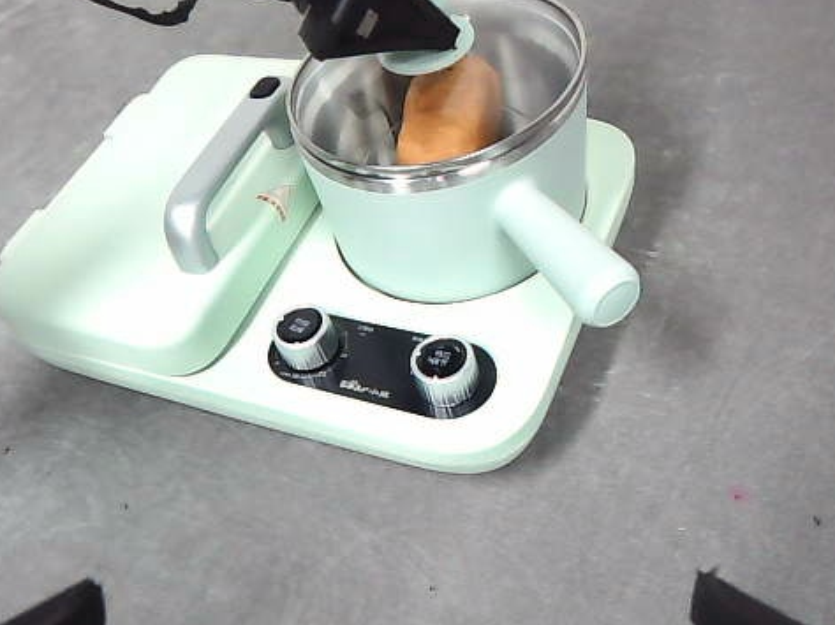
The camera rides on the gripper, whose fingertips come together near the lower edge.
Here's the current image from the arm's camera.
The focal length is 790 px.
Which way should the end effector shift to line up with the potato at (450,110), left or right?
Right.
How far does the camera sit from the potato at (450,110), in mm? No need to be exact. Say it as you would aloud.
Four hundred thirteen millimetres.
How much do I need to move up or down, in my own frame, to center the gripper on the potato at (450,110), in mm? No need to be exact. Say it as you would aloud.
Up sixty-nine millimetres.
